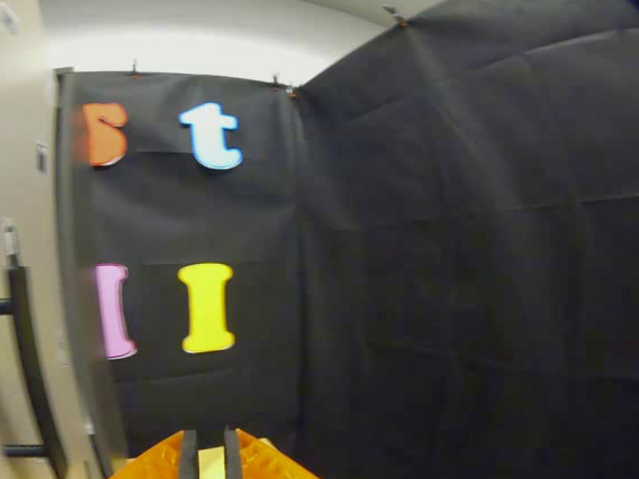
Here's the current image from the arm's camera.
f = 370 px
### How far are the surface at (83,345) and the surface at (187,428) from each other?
68.5 centimetres

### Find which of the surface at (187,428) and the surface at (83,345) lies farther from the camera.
The surface at (187,428).

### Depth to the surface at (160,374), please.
Somewhere near 84.9 centimetres.

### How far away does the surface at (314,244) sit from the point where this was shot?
It's 107.9 centimetres away.

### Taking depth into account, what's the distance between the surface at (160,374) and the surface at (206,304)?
I get 26.1 centimetres.

